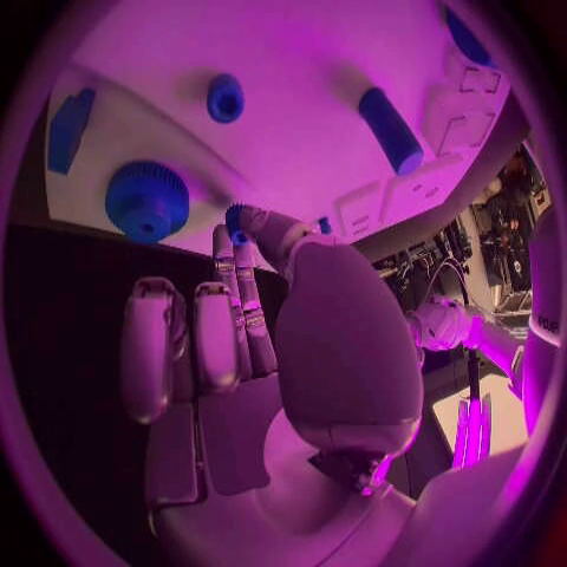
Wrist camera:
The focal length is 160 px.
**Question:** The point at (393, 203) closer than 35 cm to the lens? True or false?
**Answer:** True.

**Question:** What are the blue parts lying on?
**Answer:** They are on a pale, smooth tabletop that looks pink in this light.

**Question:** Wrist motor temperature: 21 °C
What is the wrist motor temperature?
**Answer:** The wrist motor temperature is 21 °C.

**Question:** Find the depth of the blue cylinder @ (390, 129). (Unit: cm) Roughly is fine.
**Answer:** Approximately 5 cm.

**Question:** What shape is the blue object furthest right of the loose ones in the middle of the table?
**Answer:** It is a long, thin cylinder.

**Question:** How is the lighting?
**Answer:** Dim, with a strong purple-pink tint

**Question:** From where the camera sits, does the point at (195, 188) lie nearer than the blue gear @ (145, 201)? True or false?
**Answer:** False.

